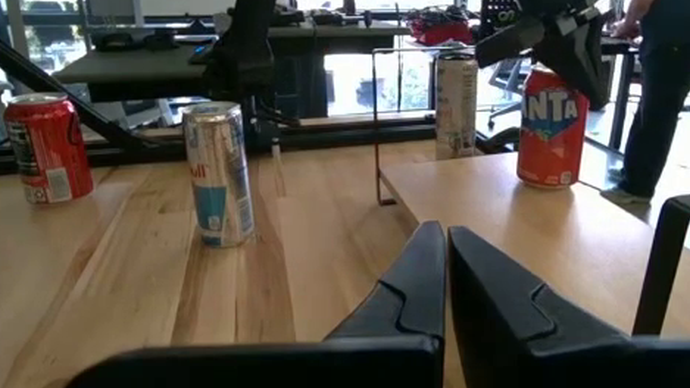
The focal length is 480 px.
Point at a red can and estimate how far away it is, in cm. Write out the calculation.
Location: (43, 130)
Endpoints: (35, 95), (61, 200)
Apparent span = √((61 - 35)² + (200 - 95)²) = 108 px
Physical span ≈ 11.9 cm
Depth = focal length × physical span / apparent span = 480 × 11.9 / 108 = 52.9 cm
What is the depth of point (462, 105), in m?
0.65
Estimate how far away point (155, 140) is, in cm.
71.8
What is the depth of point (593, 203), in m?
0.47
